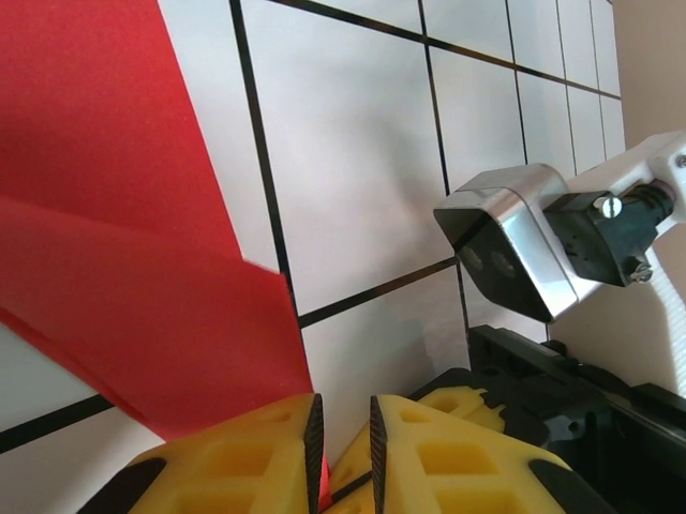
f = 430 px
[INFO] pixel [311, 36] camera depth: 14 cm
[INFO] pixel [232, 48] camera distance: 12 cm
[INFO] camera depth of pixel [36, 106]: 9 cm
[INFO] pixel [597, 254] observed depth: 11 cm
[INFO] pixel [576, 453] distance from lens: 12 cm
[INFO] pixel [393, 168] depth (from camera): 17 cm
[INFO] measured depth of pixel [193, 241]: 11 cm
[INFO] pixel [311, 36]–pixel [393, 168] distance: 6 cm
